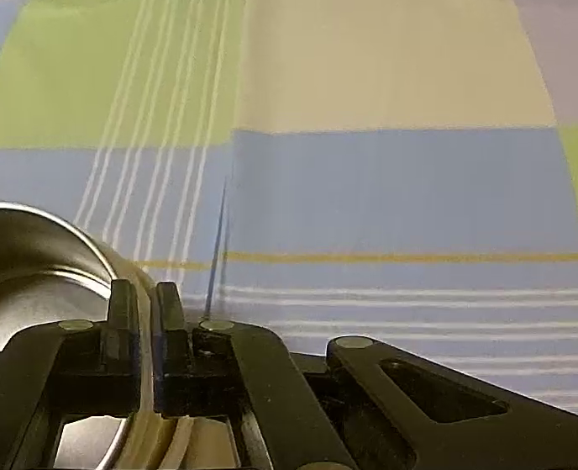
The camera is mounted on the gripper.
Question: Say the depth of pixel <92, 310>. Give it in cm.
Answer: 19.7

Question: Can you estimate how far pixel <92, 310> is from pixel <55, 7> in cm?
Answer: 30.0

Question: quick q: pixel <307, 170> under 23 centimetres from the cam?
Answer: no

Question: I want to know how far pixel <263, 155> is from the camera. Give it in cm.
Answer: 31.3

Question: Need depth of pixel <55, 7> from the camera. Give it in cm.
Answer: 40.7

